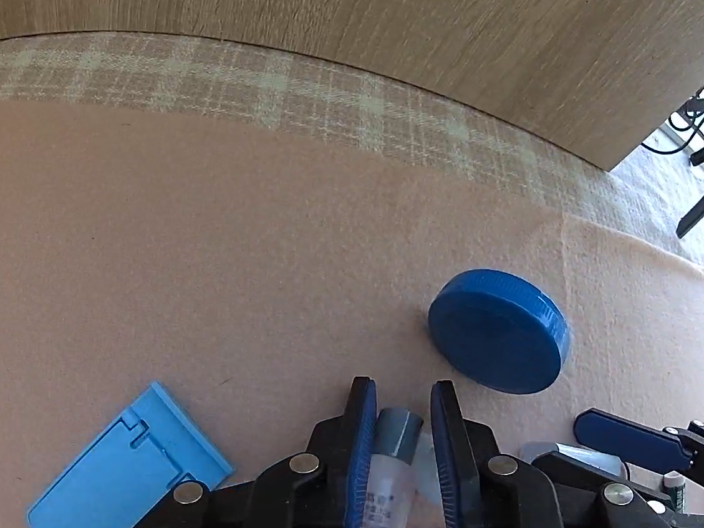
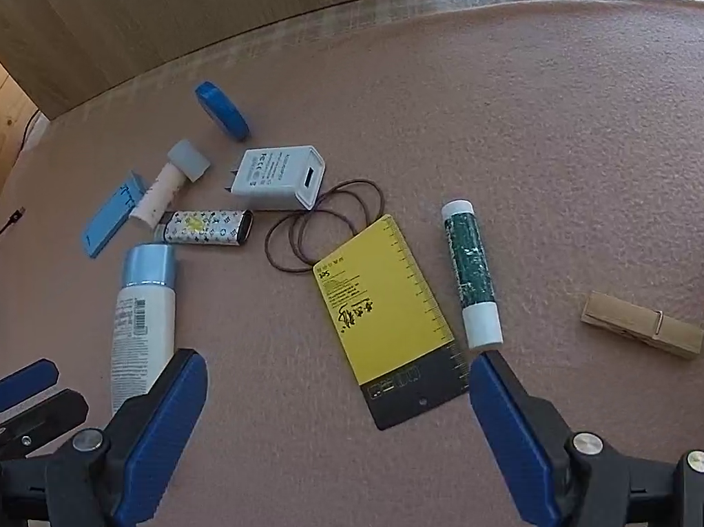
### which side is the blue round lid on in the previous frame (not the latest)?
Right.

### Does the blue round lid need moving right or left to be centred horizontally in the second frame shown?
Right.

